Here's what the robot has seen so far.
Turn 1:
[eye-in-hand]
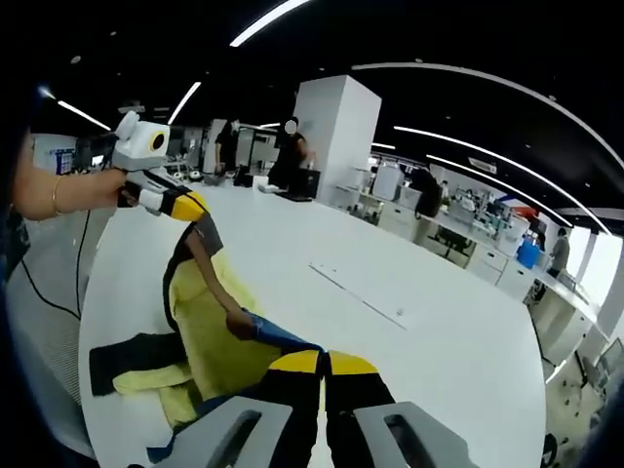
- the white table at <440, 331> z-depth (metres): 0.382
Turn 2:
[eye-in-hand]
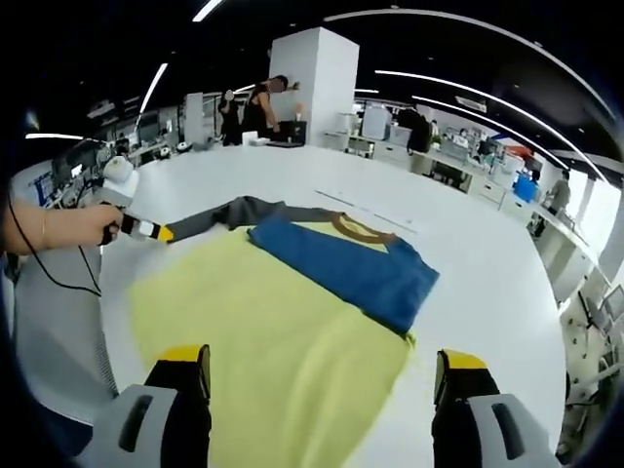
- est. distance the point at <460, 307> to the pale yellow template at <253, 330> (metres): 0.295
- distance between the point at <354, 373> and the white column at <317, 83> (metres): 3.128
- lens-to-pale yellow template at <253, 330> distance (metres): 0.215
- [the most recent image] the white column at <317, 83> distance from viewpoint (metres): 2.111
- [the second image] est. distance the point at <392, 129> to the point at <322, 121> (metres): 1.075
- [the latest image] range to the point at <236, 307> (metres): 0.238
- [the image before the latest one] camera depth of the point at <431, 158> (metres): 5.106
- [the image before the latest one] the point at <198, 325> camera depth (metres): 0.175
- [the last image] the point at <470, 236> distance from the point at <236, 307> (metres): 0.553
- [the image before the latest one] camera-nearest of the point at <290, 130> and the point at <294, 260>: point at <294, 260>
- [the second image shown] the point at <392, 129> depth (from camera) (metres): 2.014
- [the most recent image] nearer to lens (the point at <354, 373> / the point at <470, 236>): point at <354, 373>
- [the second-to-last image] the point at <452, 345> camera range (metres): 0.343
